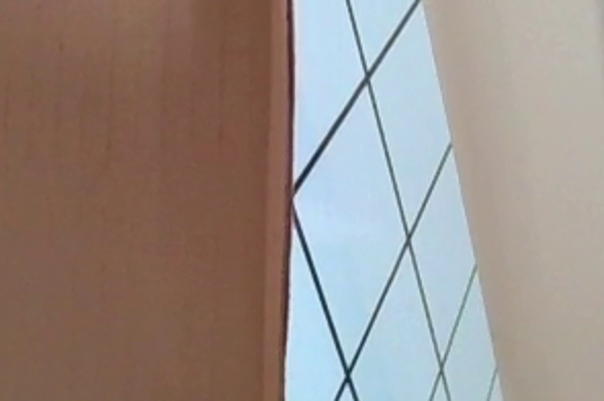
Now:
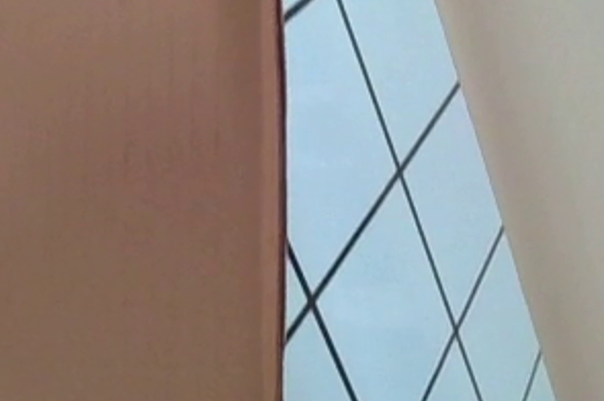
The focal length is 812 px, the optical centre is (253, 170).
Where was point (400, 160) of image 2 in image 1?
[368, 66]
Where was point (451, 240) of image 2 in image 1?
[409, 150]
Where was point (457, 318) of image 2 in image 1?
[410, 226]
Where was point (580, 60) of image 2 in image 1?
out of view
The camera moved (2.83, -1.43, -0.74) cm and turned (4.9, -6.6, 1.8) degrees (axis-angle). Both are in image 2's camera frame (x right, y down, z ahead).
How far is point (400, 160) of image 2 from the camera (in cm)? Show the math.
Match in image 1: (368, 66)
Lens distortion: small
Corrected for the turn = (368, 66) rotated by (-4.9, 6.6, -1.8) degrees = (462, 129)
Disparity in x = 462 - 400 = 62 px
Pixels from centre = 462 - 253 = 209 px
Depth = (focal length * move right - pixels from centre * move ahead) / disparity = (812 * 2.83 - 209 * (-0.74)) / 62 = (2297.96 - (-154.66)) / 62 = 2452.62 / 62 = 39.6 cm
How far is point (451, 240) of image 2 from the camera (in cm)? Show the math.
Match in image 1: (409, 150)
Lens distortion: small
Corrected for the turn = (409, 150) rotated by (-4.9, 6.6, -1.8) degrees = (509, 213)
Disparity in x = 509 - 451 = 58 px
Pixels from centre = 509 - 253 = 256 px
Depth = (focal length * move right - pixels from centre * move ahead) / disparity = (812 * 2.83 - 256 * (-0.74)) / 58 = (2297.96 - (-189.44)) / 58 = 2487.4 / 58 = 42.9 cm
